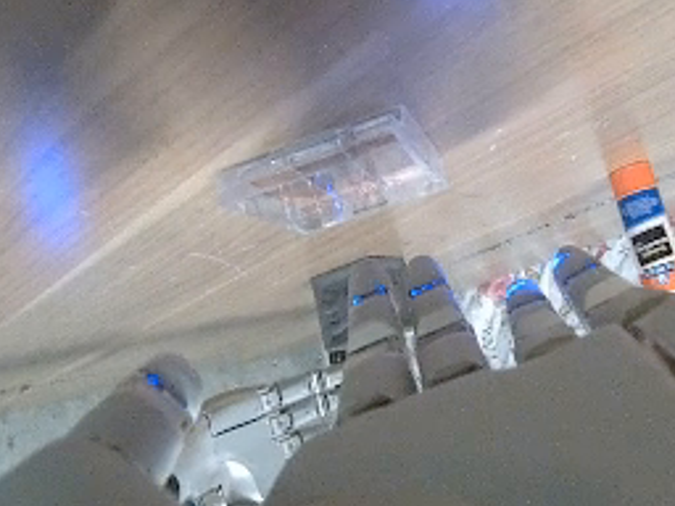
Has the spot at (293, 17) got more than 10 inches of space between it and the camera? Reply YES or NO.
NO
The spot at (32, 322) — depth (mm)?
385 millimetres
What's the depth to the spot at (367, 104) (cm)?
19 centimetres
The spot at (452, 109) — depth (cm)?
20 centimetres
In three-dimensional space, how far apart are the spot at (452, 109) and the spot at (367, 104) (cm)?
4 centimetres
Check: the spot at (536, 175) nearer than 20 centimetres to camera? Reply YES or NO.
NO
